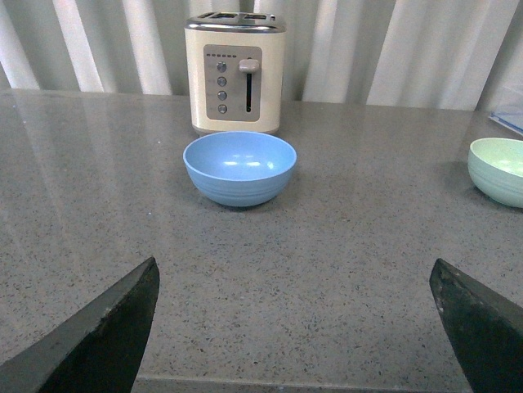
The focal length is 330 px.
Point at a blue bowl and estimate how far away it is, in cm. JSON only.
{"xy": [239, 168], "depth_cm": 45.4}
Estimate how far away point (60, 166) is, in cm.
47.4
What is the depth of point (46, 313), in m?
0.257
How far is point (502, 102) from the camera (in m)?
0.714
